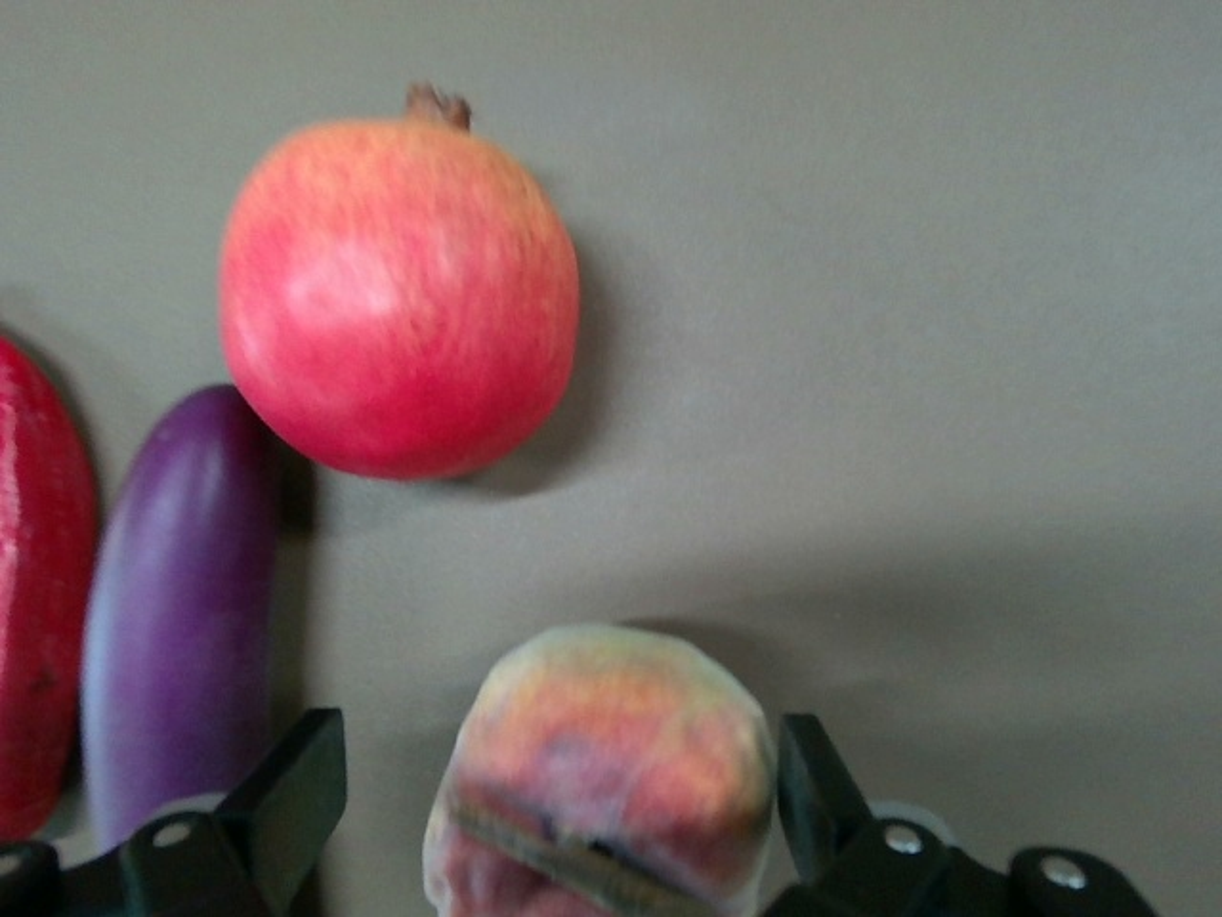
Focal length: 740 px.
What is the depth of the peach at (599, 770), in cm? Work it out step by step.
Actual size ≈ 6.3 cm
Opposite edges: (447, 770), (772, 770)
Size in pixels = 772 − 447 = 325 px
Depth = focal length × actual size / size in pixels = 740 × 6.3 / 325 = 14.3 cm
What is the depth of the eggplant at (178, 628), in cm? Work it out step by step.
Actual size ≈ 9.5 cm
Opposite edges: (173, 800), (187, 397)
Size in pixels = √((187 − 173)² + (800 − 397)²) = 403 px
Depth = focal length × actual size / size in pixels = 740 × 9.5 / 403 = 17.4 cm
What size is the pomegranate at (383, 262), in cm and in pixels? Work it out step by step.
Actual size ≈ 7.4 cm
Opposite edges: (330, 122), (464, 472)
Size in pixels = √((464 − 330)² + (472 − 122)²) = 375 px
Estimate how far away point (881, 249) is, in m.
0.191
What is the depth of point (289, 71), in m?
0.211
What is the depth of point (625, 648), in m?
0.149
